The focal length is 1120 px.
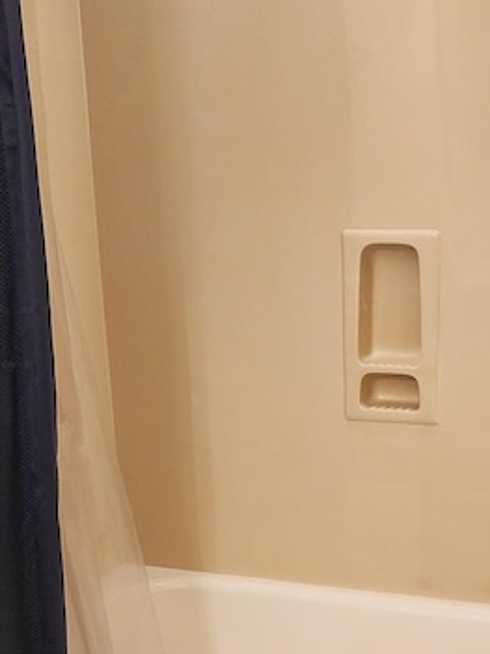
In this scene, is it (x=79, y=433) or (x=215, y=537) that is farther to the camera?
(x=215, y=537)

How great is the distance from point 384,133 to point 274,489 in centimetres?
82

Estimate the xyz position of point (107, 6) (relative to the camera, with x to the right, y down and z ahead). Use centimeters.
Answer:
(-28, -67, 259)

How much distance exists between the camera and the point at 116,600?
2.05 m

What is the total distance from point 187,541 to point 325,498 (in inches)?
15.0

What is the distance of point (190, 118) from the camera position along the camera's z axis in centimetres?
254

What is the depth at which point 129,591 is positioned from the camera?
208 centimetres

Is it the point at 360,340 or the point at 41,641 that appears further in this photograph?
the point at 360,340

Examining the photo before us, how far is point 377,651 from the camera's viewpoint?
2428 mm

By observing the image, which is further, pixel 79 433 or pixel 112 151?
pixel 112 151

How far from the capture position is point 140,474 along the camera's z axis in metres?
2.71

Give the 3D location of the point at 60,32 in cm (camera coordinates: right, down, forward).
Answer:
(-38, -60, 255)

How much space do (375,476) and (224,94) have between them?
87 cm

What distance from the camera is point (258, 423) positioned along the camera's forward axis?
2.57 m

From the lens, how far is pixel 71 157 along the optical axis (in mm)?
2602

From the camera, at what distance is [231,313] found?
256 cm

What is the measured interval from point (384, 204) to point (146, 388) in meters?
0.72

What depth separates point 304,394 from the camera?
2512 mm

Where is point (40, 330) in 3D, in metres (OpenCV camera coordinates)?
(-0.32, 0.01, 1.86)

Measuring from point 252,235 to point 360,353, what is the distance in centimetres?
35

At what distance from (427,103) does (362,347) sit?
1.69 ft
